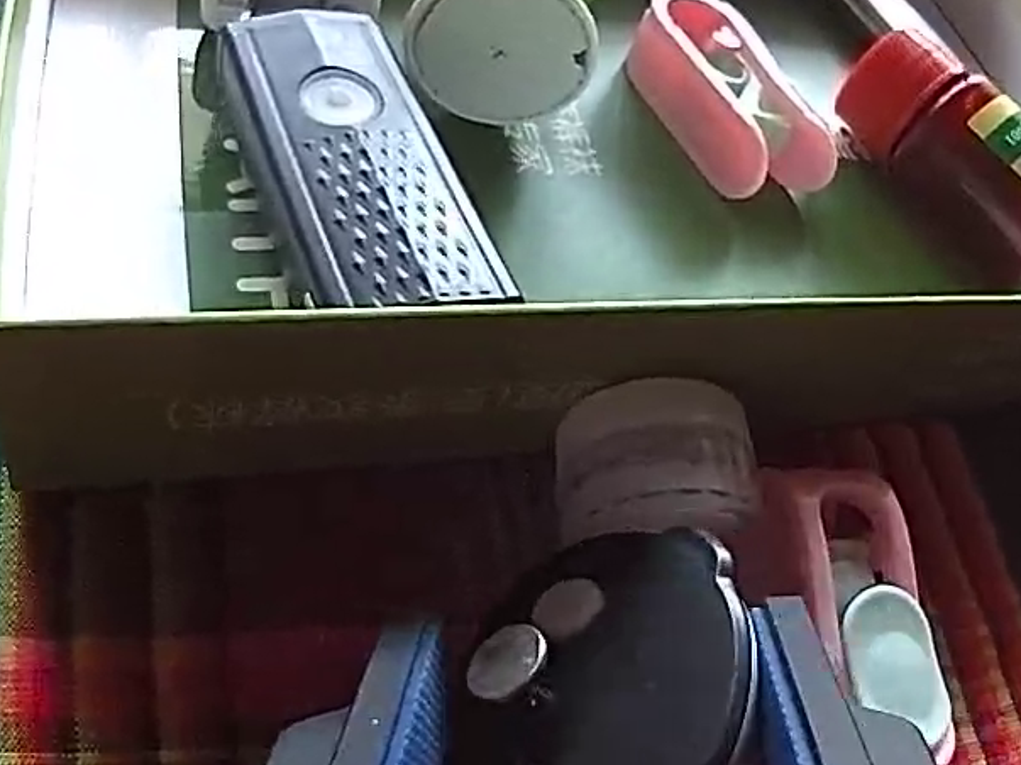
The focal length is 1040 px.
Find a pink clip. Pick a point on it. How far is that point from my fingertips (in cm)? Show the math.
Where the fingertips would meet: at (585, 631), depth ≈ 13.1 cm
Pink clip: at (708, 77), depth ≈ 19.4 cm
Forward = object depth - fingertip depth = 19.4 - 13.1 = 6.3 cm
Right of the fingertips ≈ 2.3 cm
Down from the fingertips ≈ -8.9 cm
Total distance = √(forward² + right² + down²) = √(6.3² + 2.3² + (-8.9)²) = 11.1 cm
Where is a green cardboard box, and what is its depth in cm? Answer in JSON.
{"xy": [144, 335], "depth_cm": 10.4}
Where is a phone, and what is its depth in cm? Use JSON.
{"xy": [359, 192], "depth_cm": 14.0}
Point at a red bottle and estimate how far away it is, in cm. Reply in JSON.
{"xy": [962, 153], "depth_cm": 20.2}
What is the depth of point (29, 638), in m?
0.115
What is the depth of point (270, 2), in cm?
17.7
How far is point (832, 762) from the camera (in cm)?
8.9
